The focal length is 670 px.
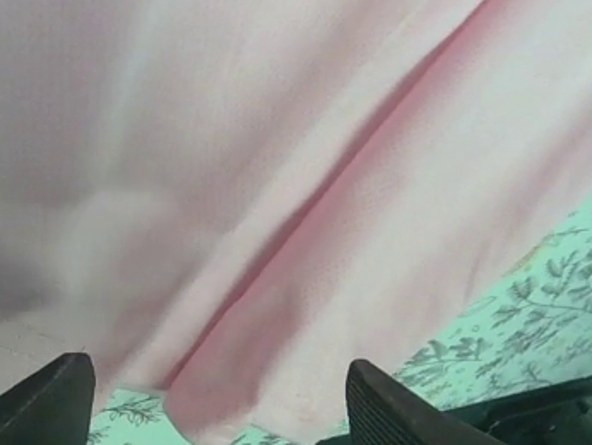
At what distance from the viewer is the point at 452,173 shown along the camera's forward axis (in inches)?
8.76

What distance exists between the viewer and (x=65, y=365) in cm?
12.8

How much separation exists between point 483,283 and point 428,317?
2.7 cm

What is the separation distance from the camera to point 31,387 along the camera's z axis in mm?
113

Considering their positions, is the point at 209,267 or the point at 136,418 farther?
the point at 136,418

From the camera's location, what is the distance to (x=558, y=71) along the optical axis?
21.6 cm

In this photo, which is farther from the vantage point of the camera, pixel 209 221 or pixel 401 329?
pixel 401 329

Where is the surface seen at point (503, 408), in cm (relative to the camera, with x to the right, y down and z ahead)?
(13.2, 11.8, 43.3)

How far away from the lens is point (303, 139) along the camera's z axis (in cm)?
17.5

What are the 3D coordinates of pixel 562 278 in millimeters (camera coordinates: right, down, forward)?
(126, 27, 335)

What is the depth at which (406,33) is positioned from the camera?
17.1 cm

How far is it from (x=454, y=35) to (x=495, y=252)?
11.4 cm

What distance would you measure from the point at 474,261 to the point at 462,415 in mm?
168

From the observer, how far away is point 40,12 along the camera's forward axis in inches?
4.62

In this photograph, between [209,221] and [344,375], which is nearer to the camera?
[209,221]

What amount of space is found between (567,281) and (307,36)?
238mm

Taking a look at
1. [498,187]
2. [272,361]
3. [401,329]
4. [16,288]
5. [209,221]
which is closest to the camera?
[16,288]

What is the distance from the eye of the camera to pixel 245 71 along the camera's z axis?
151mm

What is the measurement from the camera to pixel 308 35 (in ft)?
0.51

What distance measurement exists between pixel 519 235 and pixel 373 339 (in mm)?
70

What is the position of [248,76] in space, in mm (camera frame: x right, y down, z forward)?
(-11, -32, 152)

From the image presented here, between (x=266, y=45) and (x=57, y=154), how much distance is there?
51 millimetres

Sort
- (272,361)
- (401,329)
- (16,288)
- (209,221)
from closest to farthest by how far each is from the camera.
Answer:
(16,288) < (209,221) < (272,361) < (401,329)
